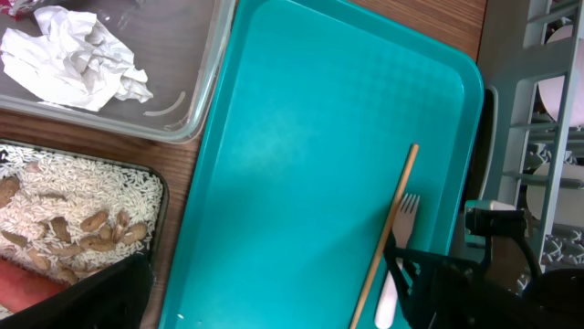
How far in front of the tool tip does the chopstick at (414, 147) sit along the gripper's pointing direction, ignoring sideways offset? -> I'd say 25 cm.
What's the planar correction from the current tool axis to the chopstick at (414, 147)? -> Move 14 cm to the right and 6 cm down.
